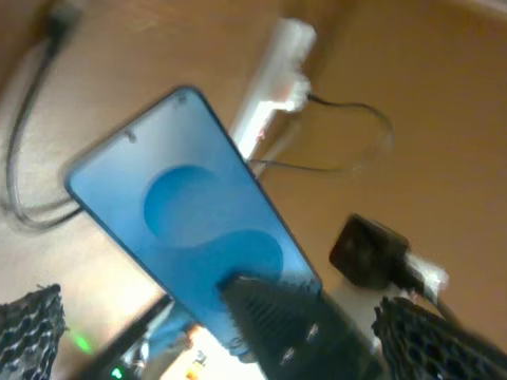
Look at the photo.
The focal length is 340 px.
- side shift to align with the phone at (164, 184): 0.029 m left
- camera depth of the phone: 0.165 m
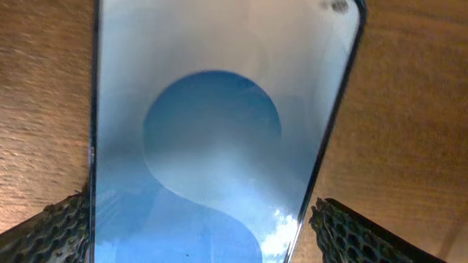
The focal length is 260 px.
- side shift to align with the phone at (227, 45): 0.006 m right
- camera depth of the phone: 0.080 m
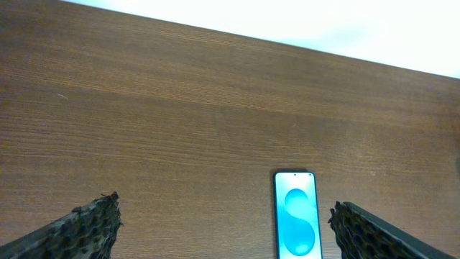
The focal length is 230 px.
- side shift to align with the phone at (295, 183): 0.108 m right
- camera depth of the phone: 0.391 m
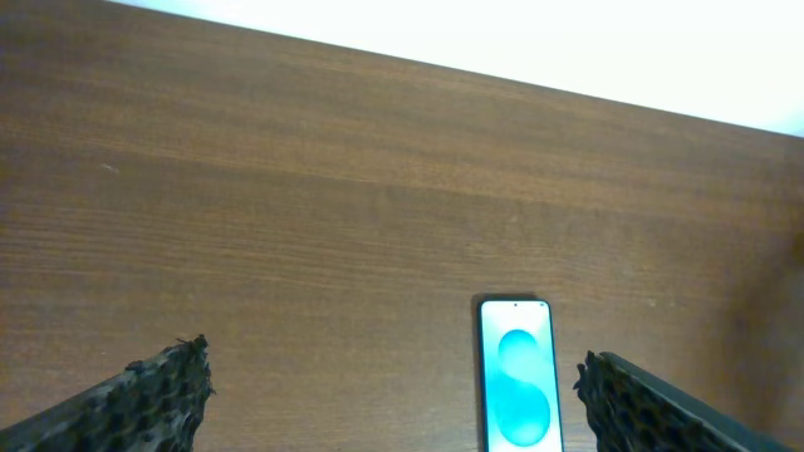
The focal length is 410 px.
- side shift to align with the phone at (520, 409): 0.108 m right
- camera depth of the phone: 0.371 m
